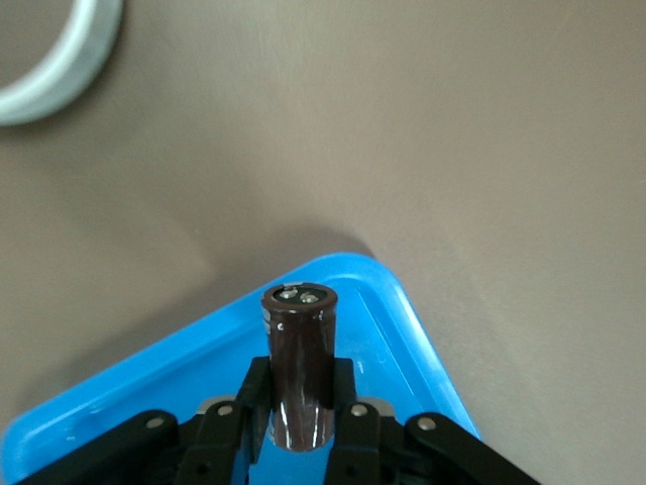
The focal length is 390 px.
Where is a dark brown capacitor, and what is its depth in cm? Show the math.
Pixel: (299, 308)
Opposite edges: (299, 283), (299, 451)
Apparent size = 451 - 283 = 168 px
Physical size ≈ 6.9 cm
Depth = focal length × physical size / apparent size = 390 × 6.9 / 168 = 16.0 cm
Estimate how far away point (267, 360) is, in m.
0.159
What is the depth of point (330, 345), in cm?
15.6
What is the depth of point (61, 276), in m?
0.245
